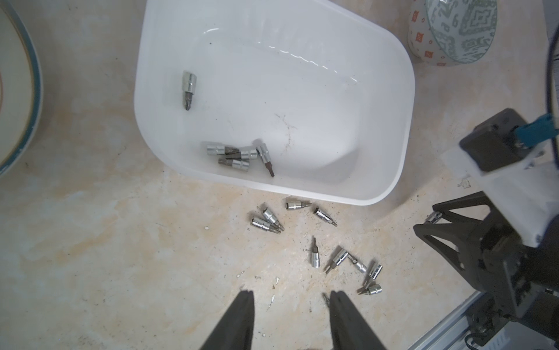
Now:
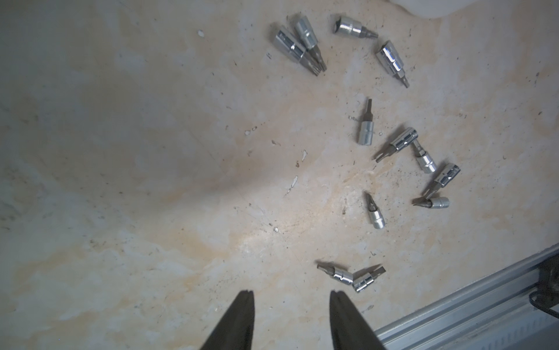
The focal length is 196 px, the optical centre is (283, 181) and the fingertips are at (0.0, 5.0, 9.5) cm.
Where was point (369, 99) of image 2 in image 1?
[314, 237]
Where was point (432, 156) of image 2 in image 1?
[362, 261]
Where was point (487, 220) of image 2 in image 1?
[415, 290]
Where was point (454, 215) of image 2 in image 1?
[389, 293]
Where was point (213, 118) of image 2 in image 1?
[216, 272]
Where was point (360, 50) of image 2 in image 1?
[303, 211]
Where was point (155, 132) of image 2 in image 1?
[179, 290]
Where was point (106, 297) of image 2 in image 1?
out of view
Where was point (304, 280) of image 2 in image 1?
out of view
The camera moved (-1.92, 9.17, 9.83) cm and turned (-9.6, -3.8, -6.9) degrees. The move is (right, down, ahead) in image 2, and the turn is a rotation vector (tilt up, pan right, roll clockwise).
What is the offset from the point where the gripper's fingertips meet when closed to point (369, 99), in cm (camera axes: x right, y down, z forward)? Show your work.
In image 1: (314, 237)
Lens distortion: small, but non-square pixels can throw off triangulation
Depth by eye ~ 15.8 cm
Right of the camera ~ 7.0 cm
Down from the camera ~ -6.2 cm
From the fingertips = (right, down, depth) - fingertips = (7.0, -6.2, 15.8) - (0.0, 5.0, 9.5) = (7.0, -11.2, 6.3) cm
Would the fingertips close on that exact spot? no
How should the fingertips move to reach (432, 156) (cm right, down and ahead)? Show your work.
In image 1: (362, 261)
Lens distortion: small, but non-square pixels can throw off triangulation
Depth by eye ~ 18.5 cm
Right of the camera ~ 14.0 cm
Down from the camera ~ -2.2 cm
From the fingertips = (right, down, depth) - fingertips = (14.0, -2.2, 18.5) - (0.0, 5.0, 9.5) = (14.0, -7.2, 9.0) cm
Would the fingertips close on that exact spot? no
